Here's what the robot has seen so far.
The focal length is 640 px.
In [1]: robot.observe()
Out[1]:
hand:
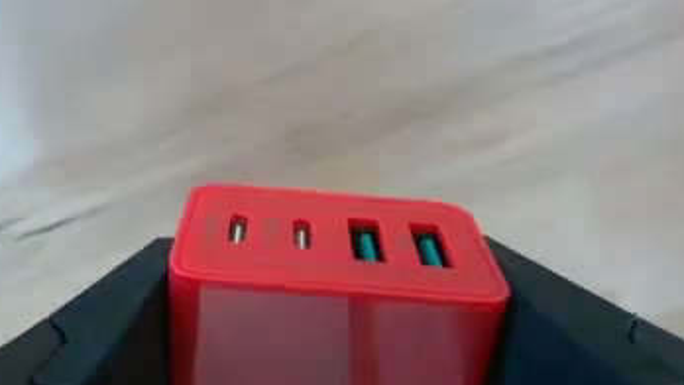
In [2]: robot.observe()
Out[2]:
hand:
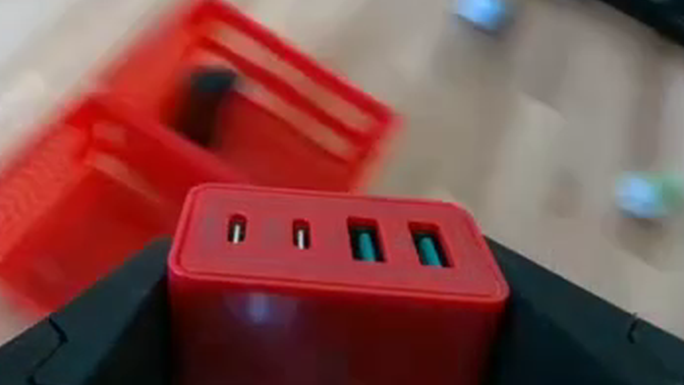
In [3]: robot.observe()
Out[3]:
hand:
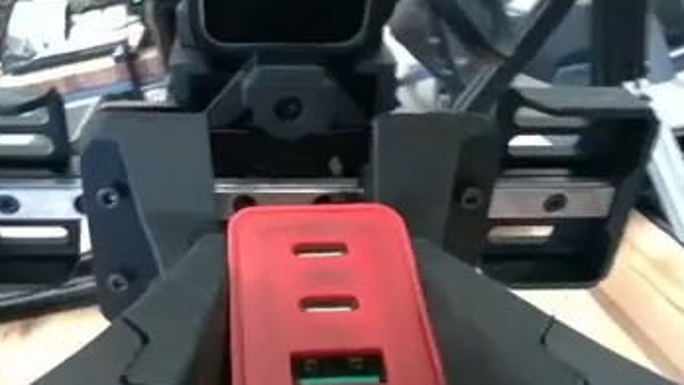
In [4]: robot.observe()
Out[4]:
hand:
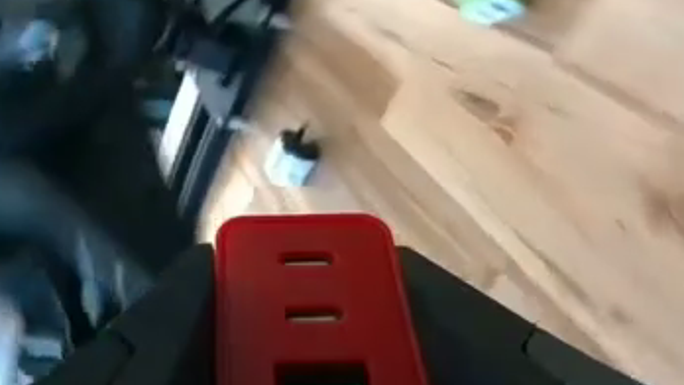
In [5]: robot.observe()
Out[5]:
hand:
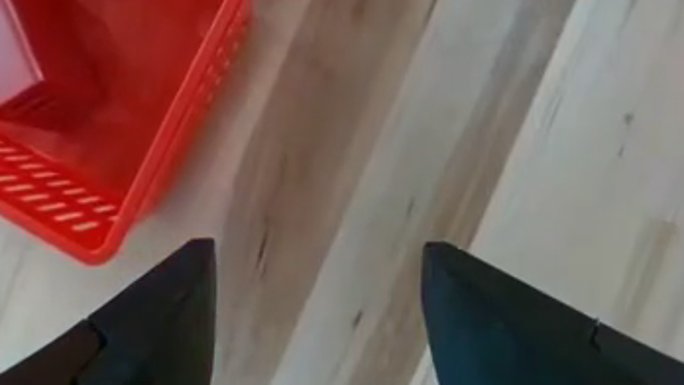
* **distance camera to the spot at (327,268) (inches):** 9.3
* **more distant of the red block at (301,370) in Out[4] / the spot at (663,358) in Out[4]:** spot at (663,358) in Out[4]
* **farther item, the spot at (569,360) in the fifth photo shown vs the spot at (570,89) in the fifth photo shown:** spot at (570,89) in the fifth photo shown
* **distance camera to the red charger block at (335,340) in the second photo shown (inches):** 3.4
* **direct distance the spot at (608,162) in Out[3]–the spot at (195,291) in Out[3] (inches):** 5.1
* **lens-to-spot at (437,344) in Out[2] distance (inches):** 3.5
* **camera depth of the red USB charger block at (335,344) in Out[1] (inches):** 3.3
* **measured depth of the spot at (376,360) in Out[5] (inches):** 9.1
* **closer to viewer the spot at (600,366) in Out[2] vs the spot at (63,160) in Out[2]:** spot at (600,366) in Out[2]
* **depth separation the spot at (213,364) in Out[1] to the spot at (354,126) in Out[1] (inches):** 2.3
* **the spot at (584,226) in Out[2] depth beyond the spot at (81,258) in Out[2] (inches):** 6.4
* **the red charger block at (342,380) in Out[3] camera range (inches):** 3.3
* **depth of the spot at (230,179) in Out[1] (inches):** 5.6
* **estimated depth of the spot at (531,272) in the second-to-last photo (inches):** 12.9
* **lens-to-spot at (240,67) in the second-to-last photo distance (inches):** 23.3
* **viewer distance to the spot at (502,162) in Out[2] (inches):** 20.2
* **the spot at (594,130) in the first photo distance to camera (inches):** 6.0
